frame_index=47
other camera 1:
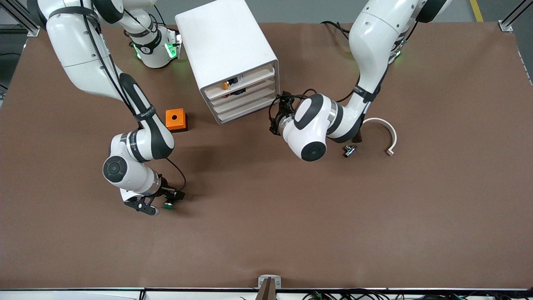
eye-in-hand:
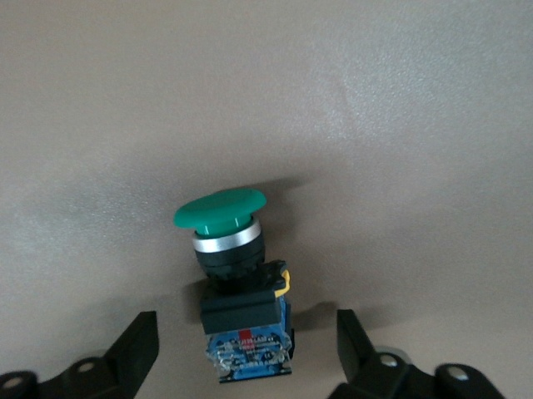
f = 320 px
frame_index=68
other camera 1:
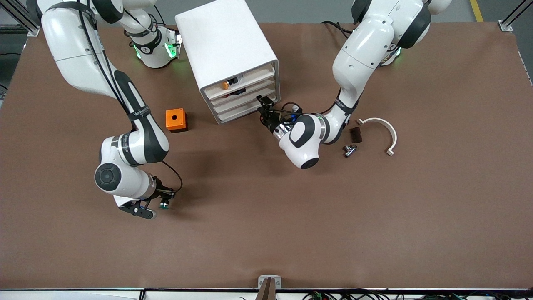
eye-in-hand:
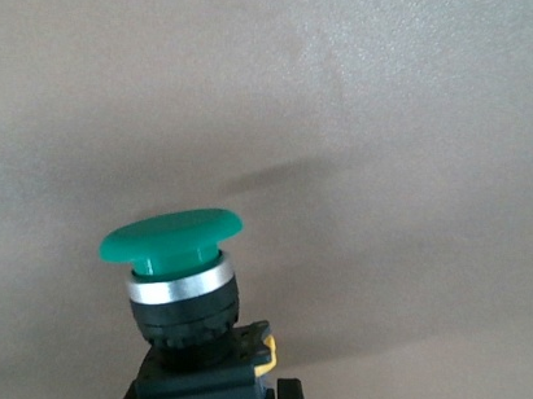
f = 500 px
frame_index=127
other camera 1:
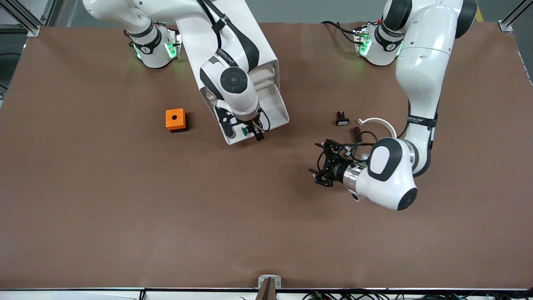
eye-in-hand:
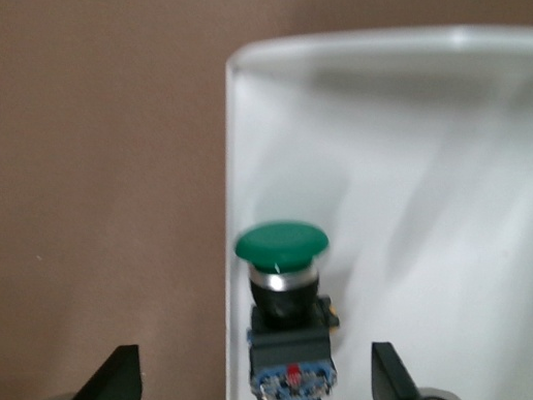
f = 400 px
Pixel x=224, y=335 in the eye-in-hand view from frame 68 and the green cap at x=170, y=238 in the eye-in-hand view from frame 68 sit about 3 centimetres from each other.
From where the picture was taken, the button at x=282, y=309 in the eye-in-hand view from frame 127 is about 21 centimetres away.
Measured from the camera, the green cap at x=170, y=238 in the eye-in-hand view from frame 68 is 13 centimetres away.
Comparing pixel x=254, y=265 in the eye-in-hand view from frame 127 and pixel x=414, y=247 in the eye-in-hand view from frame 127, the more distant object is pixel x=414, y=247 in the eye-in-hand view from frame 127.
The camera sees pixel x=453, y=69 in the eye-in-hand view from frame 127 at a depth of 24 centimetres.
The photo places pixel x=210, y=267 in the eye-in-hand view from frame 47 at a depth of 13 centimetres.
